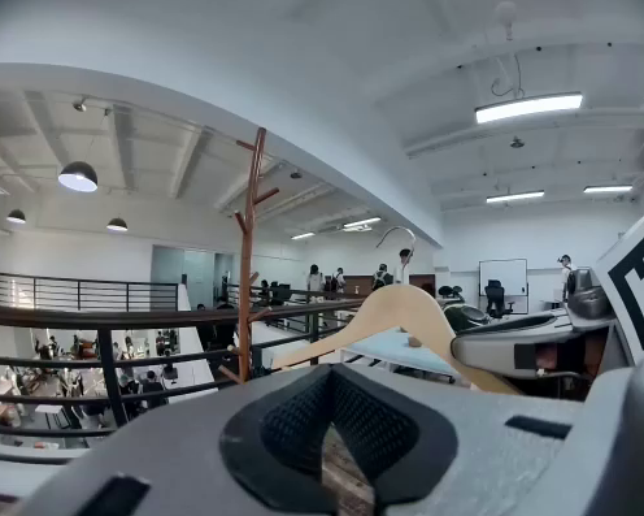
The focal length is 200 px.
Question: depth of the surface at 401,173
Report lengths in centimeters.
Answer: 298.0 cm

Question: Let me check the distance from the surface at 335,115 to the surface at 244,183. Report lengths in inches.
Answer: 123.1 in

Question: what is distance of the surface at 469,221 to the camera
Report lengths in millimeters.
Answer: 4512 mm

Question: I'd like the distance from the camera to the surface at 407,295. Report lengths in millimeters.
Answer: 197 mm

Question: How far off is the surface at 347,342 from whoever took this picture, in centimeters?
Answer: 23.3 cm

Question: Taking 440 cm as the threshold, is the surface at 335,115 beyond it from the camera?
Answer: No

